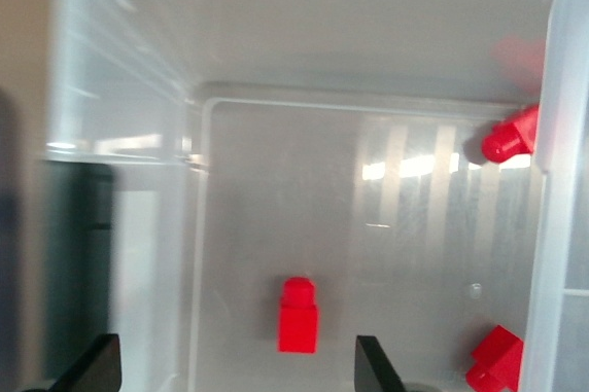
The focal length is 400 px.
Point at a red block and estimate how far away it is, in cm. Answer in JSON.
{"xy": [299, 312], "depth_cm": 31.6}
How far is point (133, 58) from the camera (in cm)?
22.8
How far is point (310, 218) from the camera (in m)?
0.347
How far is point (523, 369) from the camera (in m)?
0.234
